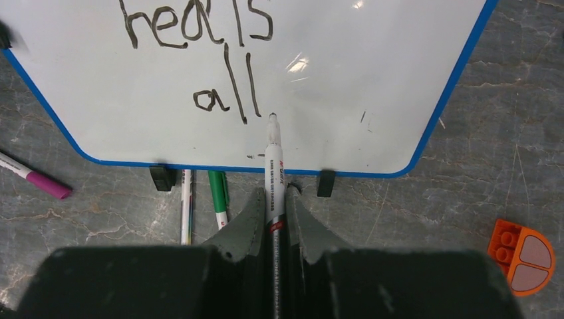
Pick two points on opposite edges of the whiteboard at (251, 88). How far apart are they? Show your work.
Real size ≈ 29.7 cm
Endpoints: (30, 88), (453, 88)
Size in pixels = 453 − 30 = 423 px
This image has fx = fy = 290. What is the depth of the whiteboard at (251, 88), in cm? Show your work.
Distance from the camera = focal length × real size ÷ size in pixels = 290 × 29.7 ÷ 423 = 20.4 cm
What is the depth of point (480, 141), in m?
0.283
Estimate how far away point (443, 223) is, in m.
0.287
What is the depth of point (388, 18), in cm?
15.8
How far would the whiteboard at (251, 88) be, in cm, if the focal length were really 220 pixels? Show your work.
Distance from the camera = focal length × real size ÷ size in pixels = 220 × 29.7 ÷ 423 = 15.4 cm
